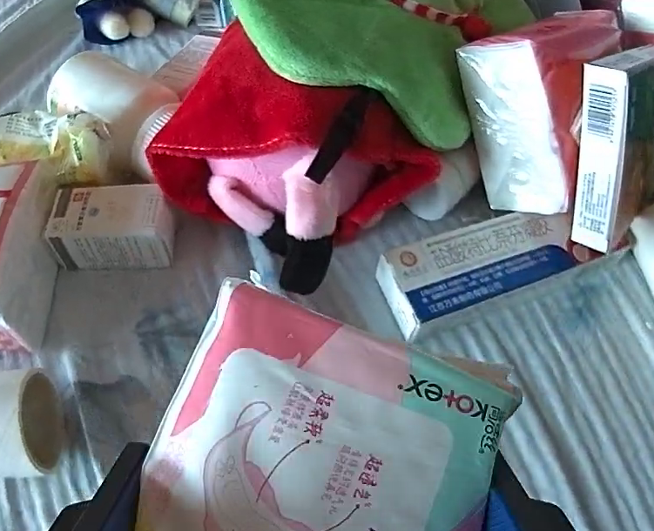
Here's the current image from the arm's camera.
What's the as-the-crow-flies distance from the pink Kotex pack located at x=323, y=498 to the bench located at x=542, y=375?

About 18.0 cm

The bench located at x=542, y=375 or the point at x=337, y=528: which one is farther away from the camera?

The bench located at x=542, y=375

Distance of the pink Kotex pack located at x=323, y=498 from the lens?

About 9.2 cm

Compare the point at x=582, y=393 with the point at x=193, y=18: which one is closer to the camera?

The point at x=582, y=393

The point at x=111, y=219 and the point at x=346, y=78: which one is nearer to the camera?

The point at x=346, y=78

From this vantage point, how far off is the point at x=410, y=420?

About 9.9 cm

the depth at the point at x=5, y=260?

About 20.6 cm

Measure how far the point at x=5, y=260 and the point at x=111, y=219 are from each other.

About 5.6 cm

